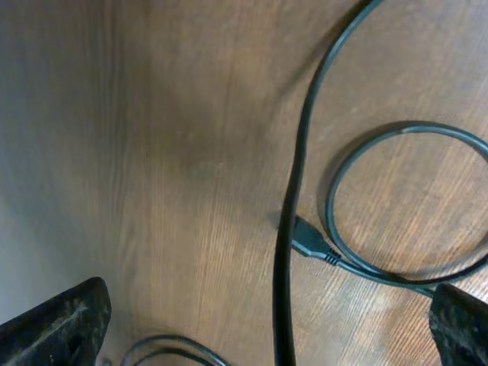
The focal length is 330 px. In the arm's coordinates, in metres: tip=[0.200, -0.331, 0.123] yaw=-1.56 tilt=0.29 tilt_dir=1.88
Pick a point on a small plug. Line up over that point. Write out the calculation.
Small plug: at (310, 244)
Where the gripper would land: (333, 137)
Offset right in the picture ≈ -0.009 m
Offset up in the picture ≈ -0.084 m
Picture right, in the arm's axes = (cos(yaw), sin(yaw)) = (cos(-1.56), sin(-1.56)) = (0.011, -1.000)
Picture up, in the arm's axes = (-sin(yaw), cos(yaw)) = (1.000, 0.011)
Move = offset right × picture right + offset up × picture up = -0.009 × (0.011, -1.000) + (-0.084) × (1.000, 0.011) = (-0.084, 0.008) m
Target = tip + move = (0.200, -0.331) + (-0.084, 0.008) = (0.116, -0.323) m
Distance to move = √((-0.084)² + 0.008²) = 0.084 m
Lined up to begin with (within 0.02 m)? 0.084 ≥ 0.02, so no
